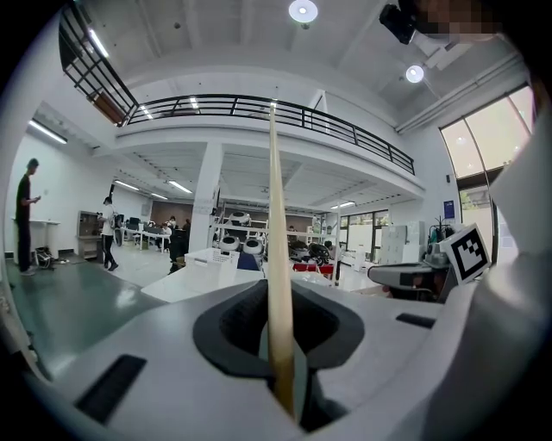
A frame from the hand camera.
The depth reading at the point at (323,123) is 233 cm.
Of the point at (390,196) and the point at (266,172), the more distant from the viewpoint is the point at (390,196).
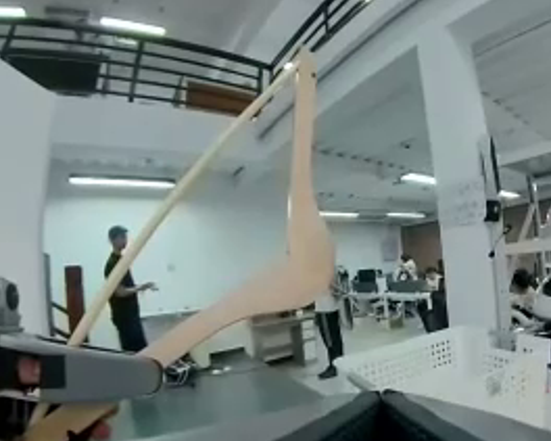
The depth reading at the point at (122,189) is 429 cm.
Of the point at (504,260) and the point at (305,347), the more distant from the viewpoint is the point at (305,347).
